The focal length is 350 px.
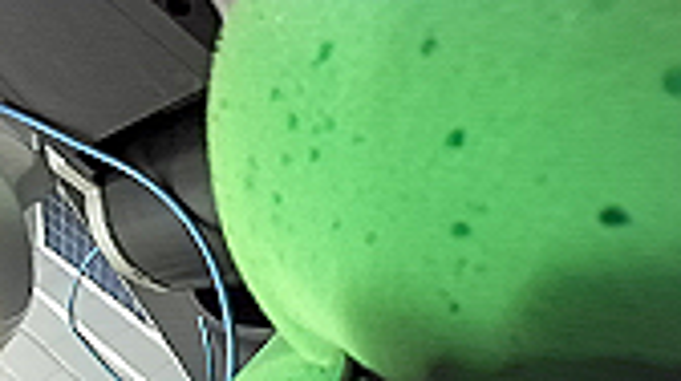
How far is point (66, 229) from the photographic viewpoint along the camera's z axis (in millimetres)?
1008

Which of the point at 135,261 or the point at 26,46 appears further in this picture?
the point at 135,261

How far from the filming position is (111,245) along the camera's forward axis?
0.687ft

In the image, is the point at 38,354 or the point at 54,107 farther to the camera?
the point at 38,354

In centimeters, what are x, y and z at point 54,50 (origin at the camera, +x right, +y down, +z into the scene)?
(-11.5, -5.9, 14.6)

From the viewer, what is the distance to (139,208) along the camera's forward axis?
198mm

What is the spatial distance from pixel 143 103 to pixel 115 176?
0.250 ft

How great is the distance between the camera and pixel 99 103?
16.0 cm

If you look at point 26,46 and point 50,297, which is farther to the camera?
point 50,297

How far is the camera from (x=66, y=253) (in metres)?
1.045

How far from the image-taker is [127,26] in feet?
0.417

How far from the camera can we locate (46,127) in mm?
178

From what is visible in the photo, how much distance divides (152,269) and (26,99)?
0.110m

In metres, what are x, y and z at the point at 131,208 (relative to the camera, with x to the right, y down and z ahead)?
(-0.113, 0.009, 0.200)

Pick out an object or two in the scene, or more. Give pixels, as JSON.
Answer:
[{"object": "sponge", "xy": [456, 172]}]

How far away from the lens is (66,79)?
155 mm

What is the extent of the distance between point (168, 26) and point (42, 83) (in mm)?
87

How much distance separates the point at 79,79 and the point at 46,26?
2.2cm
